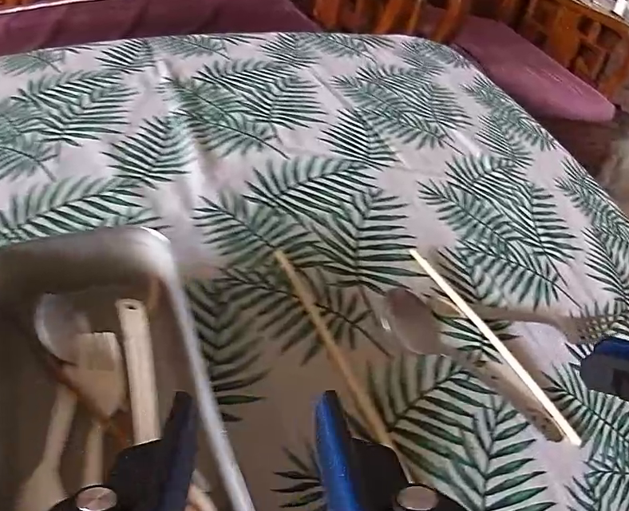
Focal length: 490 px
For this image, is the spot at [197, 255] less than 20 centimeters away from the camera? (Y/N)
N
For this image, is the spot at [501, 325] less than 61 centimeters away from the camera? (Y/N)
Y
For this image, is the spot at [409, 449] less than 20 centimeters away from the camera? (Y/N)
N
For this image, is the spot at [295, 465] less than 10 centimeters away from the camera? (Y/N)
N
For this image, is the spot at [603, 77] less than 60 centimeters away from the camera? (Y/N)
N
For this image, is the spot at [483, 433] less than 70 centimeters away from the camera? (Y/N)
Y
